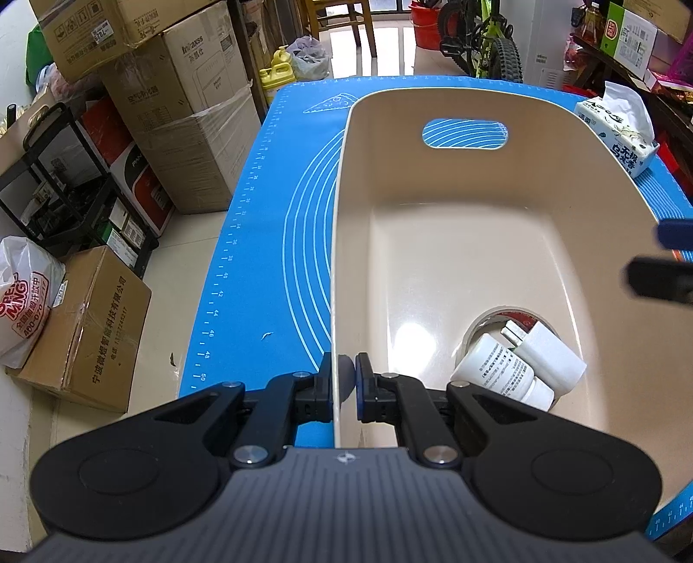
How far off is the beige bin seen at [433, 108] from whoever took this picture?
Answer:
Depth: 23.0 cm.
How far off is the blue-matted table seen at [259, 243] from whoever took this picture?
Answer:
Depth: 30.2 cm.
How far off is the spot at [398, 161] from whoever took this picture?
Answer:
Depth: 26.8 cm.
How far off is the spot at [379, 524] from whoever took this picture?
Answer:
Depth: 4.1 cm.
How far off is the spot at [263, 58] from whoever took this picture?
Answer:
Depth: 114.6 cm.
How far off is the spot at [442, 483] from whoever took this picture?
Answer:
Depth: 5.0 cm.
